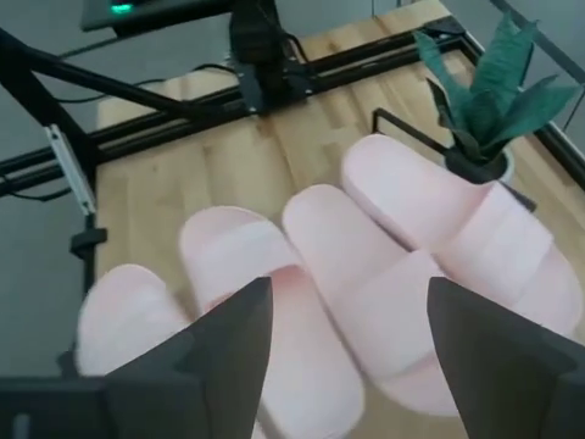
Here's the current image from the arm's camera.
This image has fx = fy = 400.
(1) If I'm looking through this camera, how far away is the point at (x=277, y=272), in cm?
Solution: ~34.9 cm
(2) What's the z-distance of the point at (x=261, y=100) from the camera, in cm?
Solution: ~74.1 cm
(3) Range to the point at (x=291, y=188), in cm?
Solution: ~64.5 cm
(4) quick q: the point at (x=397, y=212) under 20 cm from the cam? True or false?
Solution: false
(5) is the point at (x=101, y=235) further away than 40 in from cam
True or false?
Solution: false
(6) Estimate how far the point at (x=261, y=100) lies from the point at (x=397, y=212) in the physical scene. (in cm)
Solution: ~45.9 cm
